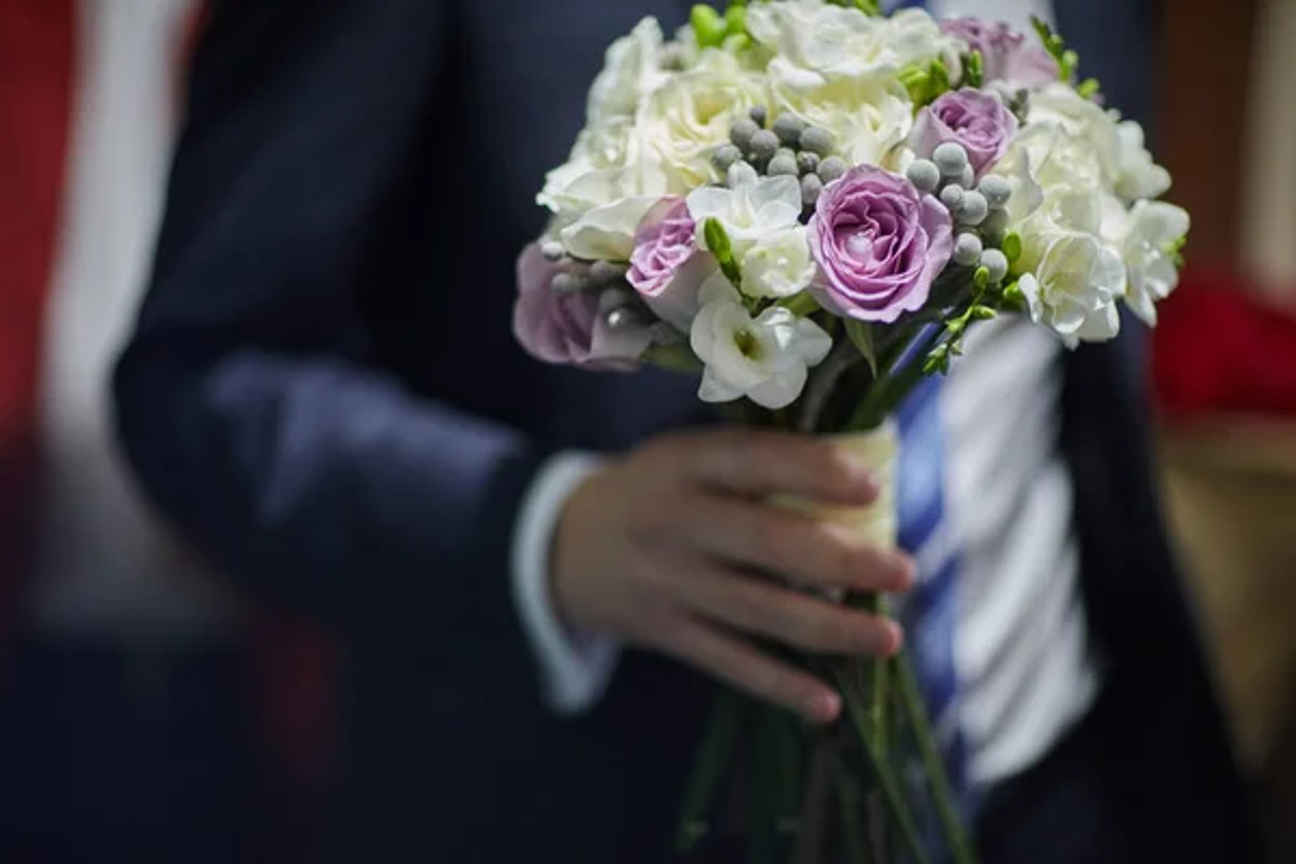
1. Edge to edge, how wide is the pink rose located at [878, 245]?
59 millimeters.
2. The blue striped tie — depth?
1197 millimeters.
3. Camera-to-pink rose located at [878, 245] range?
909 millimeters.
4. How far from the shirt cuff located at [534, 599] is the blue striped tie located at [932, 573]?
222 millimeters.
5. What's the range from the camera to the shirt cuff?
1179 millimeters.
